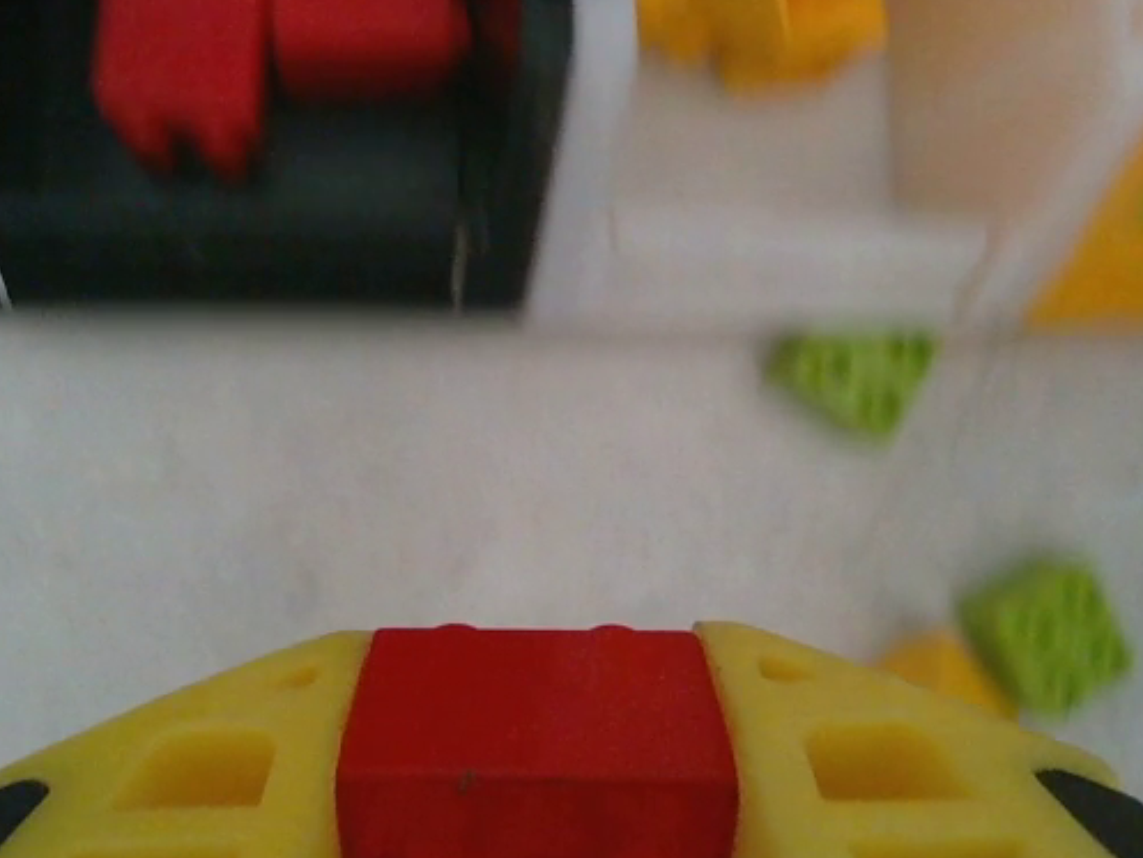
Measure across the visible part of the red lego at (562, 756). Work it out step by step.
Real size: about 2.8 cm
Edges: (341, 756), (732, 756)
Apparent size = 732 - 341 = 391 px
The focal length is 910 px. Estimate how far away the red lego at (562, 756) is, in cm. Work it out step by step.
Depth = focal length * real size / apparent size = 910 * 2.8 / 391 = 6.5 cm
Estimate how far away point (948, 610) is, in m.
0.242
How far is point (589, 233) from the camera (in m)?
0.183
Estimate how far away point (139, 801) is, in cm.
6.1
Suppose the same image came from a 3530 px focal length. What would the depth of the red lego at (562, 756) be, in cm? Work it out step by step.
Depth = focal length * real size / apparent size = 3530 * 2.8 / 391 = 25.3 cm
